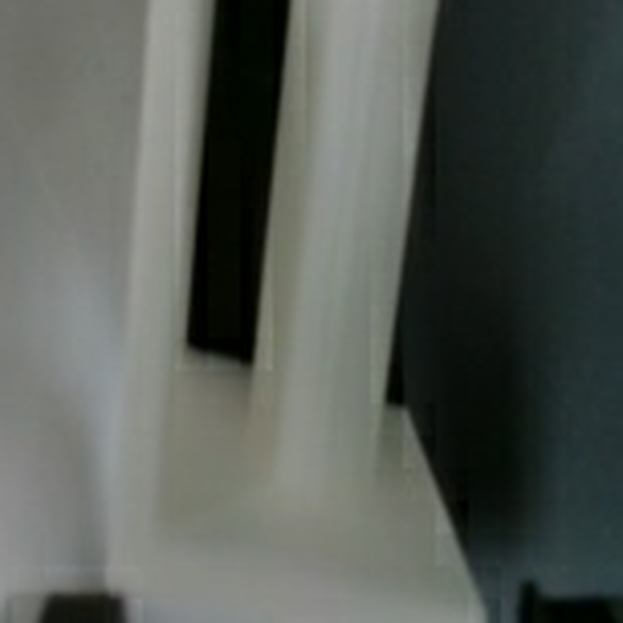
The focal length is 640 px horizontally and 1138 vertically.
- How long would a straight line from the surface at 323,515 to the surface at 230,421 be (mm)?
- approximately 13 millimetres
- How far away from the viewer does the surface at 568,376 sit (mm)?
- approximately 90 millimetres
- From where this photo was taken, how far away is the surface at 327,238 (mm)?
- approximately 63 millimetres
- depth from camera for the surface at 107,266
Answer in mm.
- approximately 79 millimetres
- camera to the surface at 356,103 distance pls
Answer in mm.
- approximately 61 millimetres
- Along the optical axis, what's the offset from the surface at 230,421 to the surface at 474,511 (mm)?
- approximately 20 millimetres
- What distance is the surface at 323,515 from the camera at (mm)?
- approximately 65 millimetres
